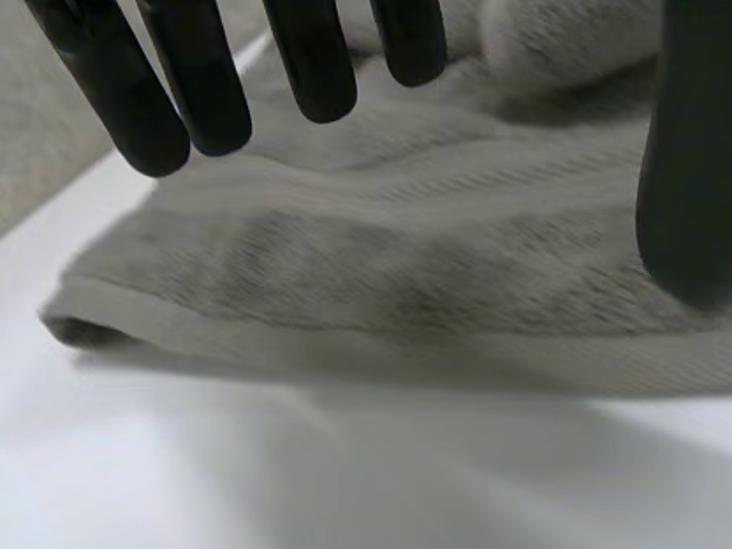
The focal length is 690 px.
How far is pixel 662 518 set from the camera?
0.446ft

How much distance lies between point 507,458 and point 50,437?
0.642ft

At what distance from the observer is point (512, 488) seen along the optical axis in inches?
6.17

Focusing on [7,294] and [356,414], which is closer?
[356,414]

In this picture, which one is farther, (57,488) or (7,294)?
(7,294)

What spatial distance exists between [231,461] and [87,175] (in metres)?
0.440

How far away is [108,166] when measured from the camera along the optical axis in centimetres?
56.7

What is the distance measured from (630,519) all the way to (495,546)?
0.093 feet

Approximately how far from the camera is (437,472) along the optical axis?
0.170 m

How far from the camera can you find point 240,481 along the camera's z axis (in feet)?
0.666

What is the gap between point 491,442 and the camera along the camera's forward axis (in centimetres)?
16.9

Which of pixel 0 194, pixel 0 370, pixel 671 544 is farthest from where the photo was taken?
pixel 0 194

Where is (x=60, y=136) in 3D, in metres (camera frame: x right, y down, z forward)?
(-0.256, -0.116, 0.574)

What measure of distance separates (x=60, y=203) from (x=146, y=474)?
1.269ft

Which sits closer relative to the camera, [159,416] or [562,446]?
[562,446]

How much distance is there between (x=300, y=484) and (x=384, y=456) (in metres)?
0.026

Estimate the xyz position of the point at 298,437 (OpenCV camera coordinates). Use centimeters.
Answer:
(-2.0, 4.7, 20.4)

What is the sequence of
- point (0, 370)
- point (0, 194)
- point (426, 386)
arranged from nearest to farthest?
point (426, 386)
point (0, 370)
point (0, 194)

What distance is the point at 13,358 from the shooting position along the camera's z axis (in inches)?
14.01

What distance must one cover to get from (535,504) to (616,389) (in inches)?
1.33

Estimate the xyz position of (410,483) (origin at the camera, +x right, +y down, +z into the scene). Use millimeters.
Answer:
(11, 51, 172)

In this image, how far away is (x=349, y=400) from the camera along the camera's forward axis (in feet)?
0.672

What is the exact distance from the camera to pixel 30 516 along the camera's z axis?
0.801 ft
